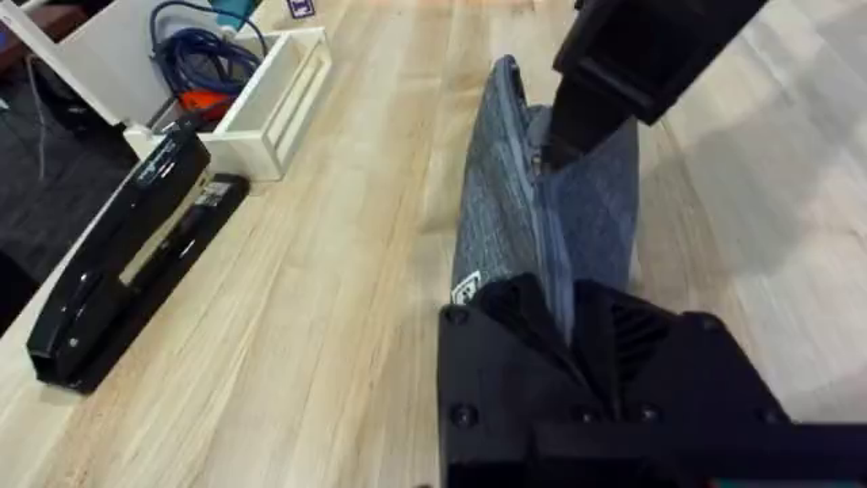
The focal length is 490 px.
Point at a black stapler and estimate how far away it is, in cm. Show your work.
Pixel: (172, 205)
Edges: (38, 376), (209, 158)
Size in pixels = sqrt((209 - 38)^2 + (376 - 158)^2) = 277 px
Real size ≈ 16.9 cm
Depth = focal length * real size / size in pixels = 490 * 16.9 / 277 = 29.9 cm
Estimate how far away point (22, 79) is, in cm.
223.3
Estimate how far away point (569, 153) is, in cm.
19.9
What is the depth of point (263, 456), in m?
0.246
